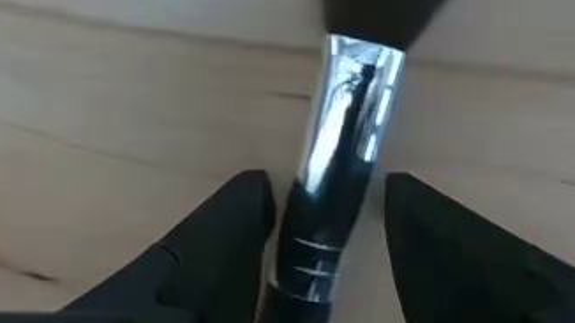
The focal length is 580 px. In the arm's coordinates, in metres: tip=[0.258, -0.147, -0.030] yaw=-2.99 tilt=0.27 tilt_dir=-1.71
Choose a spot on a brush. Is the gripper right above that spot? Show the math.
Brush: at (357, 108)
Going straight down, the gripper lands at: (322, 192)
Error right in the picture ≈ 0.003 m
Error up in the picture ≈ 0.018 m
Picture right, in the arm's axes = (cos(yaw), sin(yaw)) = (cos(-2.99), sin(-2.99)) = (-0.989, -0.151)
Picture up, in the arm's axes = (-sin(yaw), cos(yaw)) = (0.151, -0.989)
Move = error right · picture right + error up · picture up = 0.003 · (-0.989, -0.151) + 0.018 · (0.151, -0.989) = (0.000, -0.018) m
Target = tip + move = (0.258, -0.147) + (0.000, -0.018) = (0.258, -0.165) m
Length of the move = √(0.000² + (-0.018)²) = 0.018 m
Lined up (within 0.02 m)? 0.018 < 0.02, so yes
